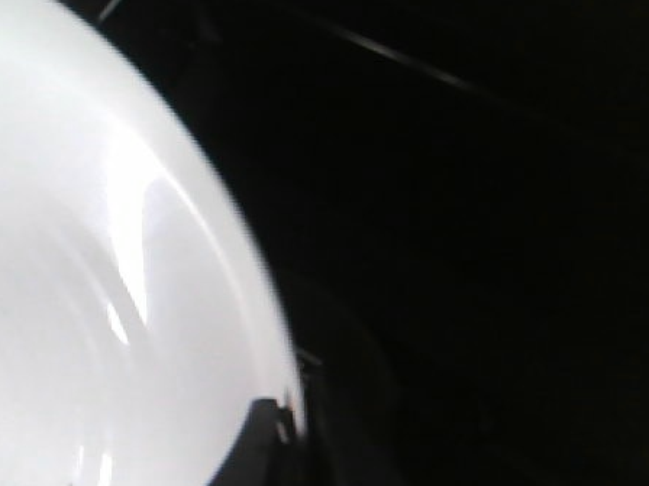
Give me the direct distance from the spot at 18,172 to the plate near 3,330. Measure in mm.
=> 30
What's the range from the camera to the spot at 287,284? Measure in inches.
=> 10.2
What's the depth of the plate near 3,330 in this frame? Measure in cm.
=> 13.2
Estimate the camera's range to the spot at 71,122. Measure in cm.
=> 12.9
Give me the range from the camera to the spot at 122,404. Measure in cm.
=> 12.8
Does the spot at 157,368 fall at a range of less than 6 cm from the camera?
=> no
